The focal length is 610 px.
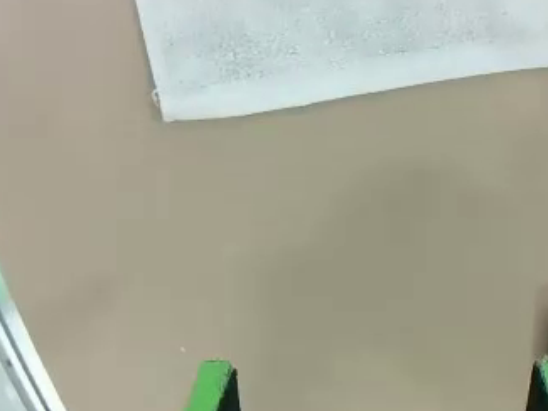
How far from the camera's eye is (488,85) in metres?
0.337

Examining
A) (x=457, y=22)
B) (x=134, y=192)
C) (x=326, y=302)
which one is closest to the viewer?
(x=457, y=22)

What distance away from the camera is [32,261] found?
375 mm

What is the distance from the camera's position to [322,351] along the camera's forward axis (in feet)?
1.320

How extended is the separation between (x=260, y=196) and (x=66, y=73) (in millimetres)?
135

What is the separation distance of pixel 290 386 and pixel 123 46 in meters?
0.249

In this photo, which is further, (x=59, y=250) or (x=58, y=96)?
(x=59, y=250)

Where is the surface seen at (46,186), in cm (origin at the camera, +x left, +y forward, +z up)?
(13.9, 35.7, 1.2)

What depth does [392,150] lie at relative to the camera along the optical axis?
352mm

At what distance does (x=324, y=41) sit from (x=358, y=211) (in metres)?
0.104

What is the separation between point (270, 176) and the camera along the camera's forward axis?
1.171ft

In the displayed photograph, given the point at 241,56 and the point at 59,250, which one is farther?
the point at 59,250

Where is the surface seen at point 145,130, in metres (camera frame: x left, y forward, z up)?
(0.074, 0.346, 0.043)

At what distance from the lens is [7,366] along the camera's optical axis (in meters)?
0.566

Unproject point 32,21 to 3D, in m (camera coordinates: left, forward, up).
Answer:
(0.139, 0.321, 0.104)

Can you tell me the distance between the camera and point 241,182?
358mm

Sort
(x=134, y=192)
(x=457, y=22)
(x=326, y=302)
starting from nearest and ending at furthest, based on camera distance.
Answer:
(x=457, y=22)
(x=134, y=192)
(x=326, y=302)

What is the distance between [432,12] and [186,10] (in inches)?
5.32

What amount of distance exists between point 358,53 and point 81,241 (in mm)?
201

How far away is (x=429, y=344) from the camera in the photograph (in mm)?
402

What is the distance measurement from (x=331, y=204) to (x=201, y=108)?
0.312ft

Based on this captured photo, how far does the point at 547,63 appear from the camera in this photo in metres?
0.331
